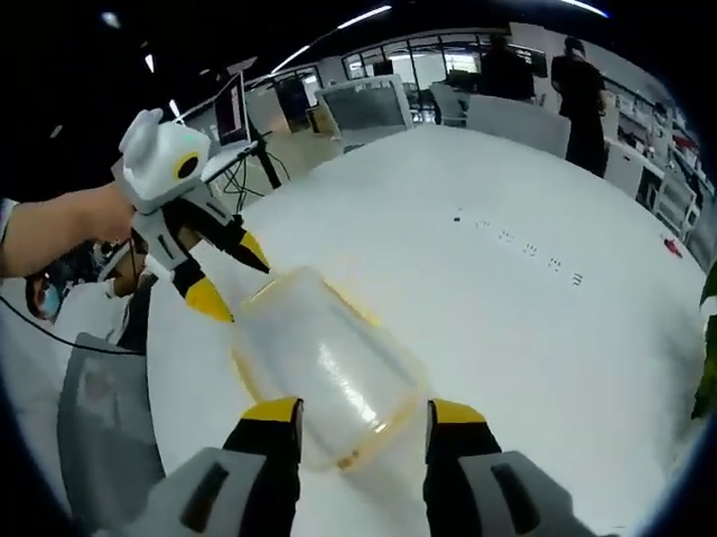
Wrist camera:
Roughly how far is pixel (x=364, y=105) from the container at (x=326, y=363) in the actual scene? Report lengths in centimeters.
Straight line: 116.6 cm.
In this image, is pixel (x=407, y=123) over 190 cm away from the camera?
no
Could you figure out which of pixel (x=457, y=376) and pixel (x=364, y=105) is farther away?
I'd go with pixel (x=364, y=105).
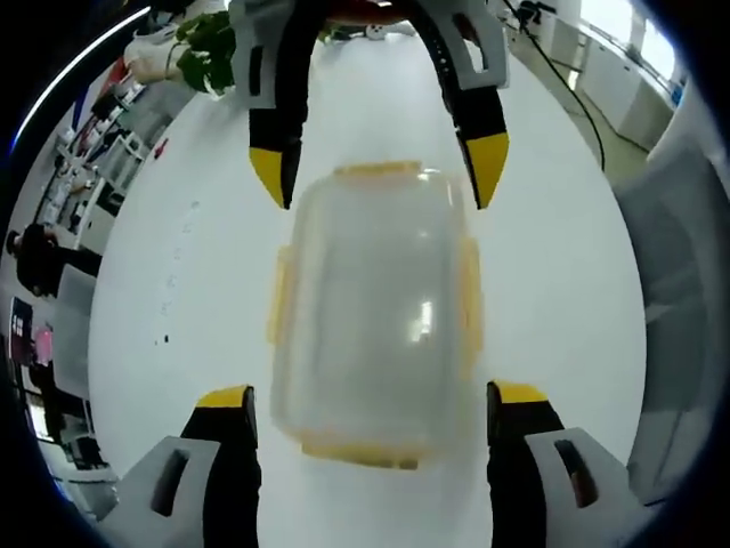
Roughly how far is pixel (x=459, y=192) from the white table at (x=559, y=287) in the actual scene? Report lengths in centimeters.
Straight line: 13.5 cm.
In this image, is the white table at (x=559, y=287) over 9 cm away from the camera?
yes
Could you figure out which of pixel (x=519, y=217) and pixel (x=462, y=85) is farther away?
I'd go with pixel (x=519, y=217).
